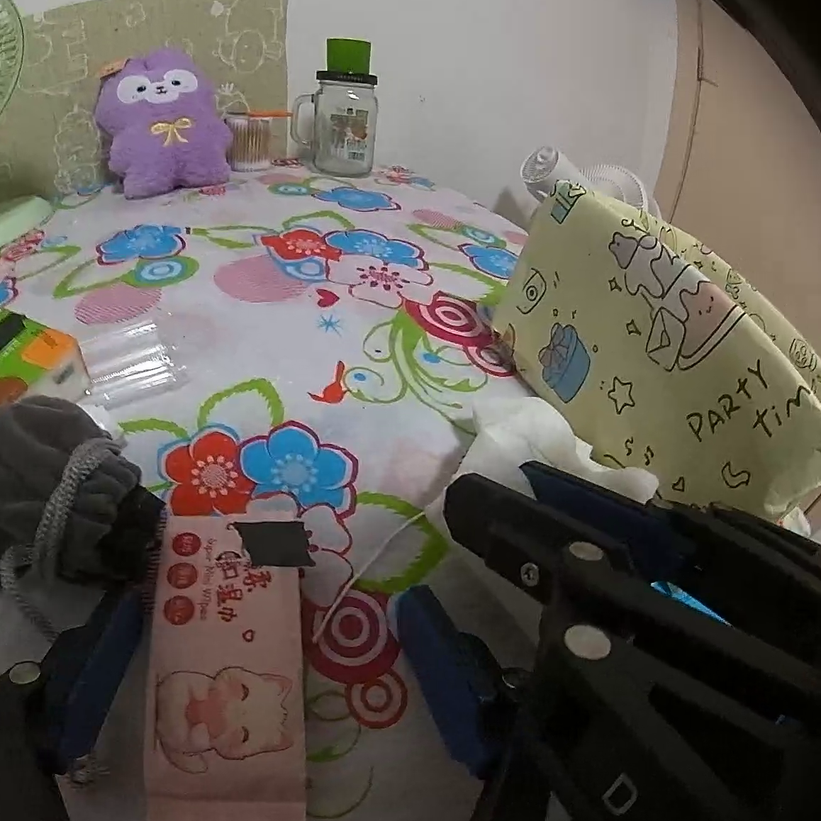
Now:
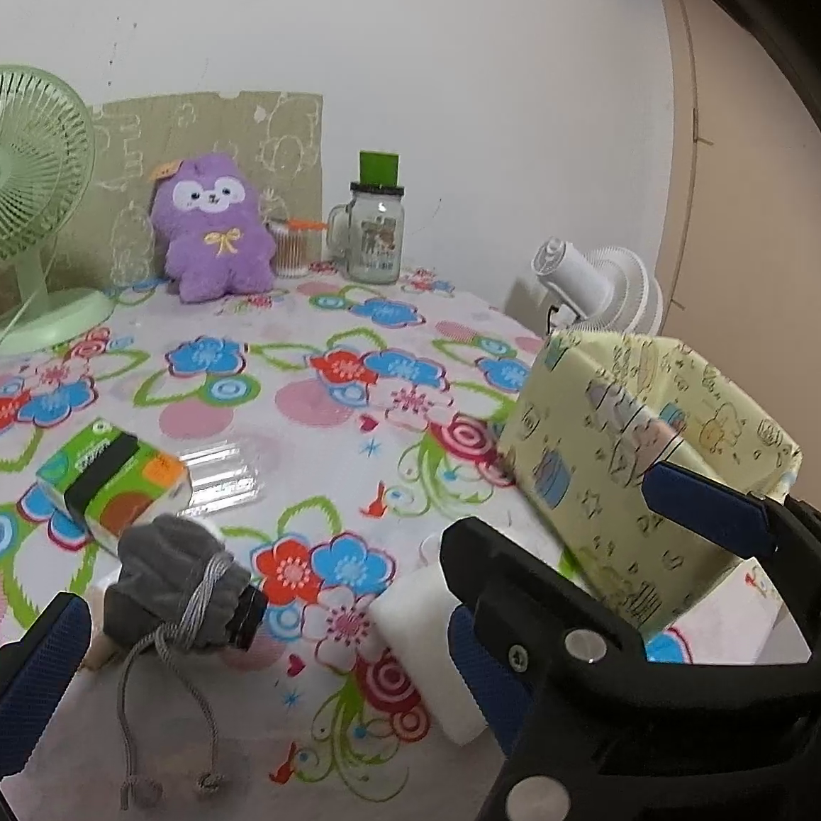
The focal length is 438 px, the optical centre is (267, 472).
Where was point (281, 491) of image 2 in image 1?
[208, 375]
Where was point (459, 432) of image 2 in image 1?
[442, 311]
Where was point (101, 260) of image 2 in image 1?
[44, 169]
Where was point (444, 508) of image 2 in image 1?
[425, 395]
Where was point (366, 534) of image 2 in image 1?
[317, 425]
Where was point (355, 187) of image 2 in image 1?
[322, 75]
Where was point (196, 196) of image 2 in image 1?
[142, 88]
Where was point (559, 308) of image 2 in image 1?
hidden
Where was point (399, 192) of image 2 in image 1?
[371, 80]
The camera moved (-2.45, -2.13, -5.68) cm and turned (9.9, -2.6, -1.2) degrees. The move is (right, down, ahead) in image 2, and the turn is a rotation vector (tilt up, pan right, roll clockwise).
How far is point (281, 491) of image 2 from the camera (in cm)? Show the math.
In image 1: (208, 375)
Lens distortion: small
Without the rotation = (208, 375) rotated by (-9.9, 2.6, 1.2) degrees = (230, 452)
Shift in x = 230 - 281 = -51 px
Pixels from centre = 230 - 267 = -37 px
Depth = (focal length * move right - pixels from centre * move ahead) / shift = (438 * (-2.45) - (-37) * (-5.68)) / (-51) = (-1073.1 - 210.16) / (-51) = -1283.26 / (-51) = 25.2 cm
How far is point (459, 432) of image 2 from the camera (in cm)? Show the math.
In image 1: (442, 311)
Lens distortion: too large to triangulate
Estimated depth ~ 28.6 cm
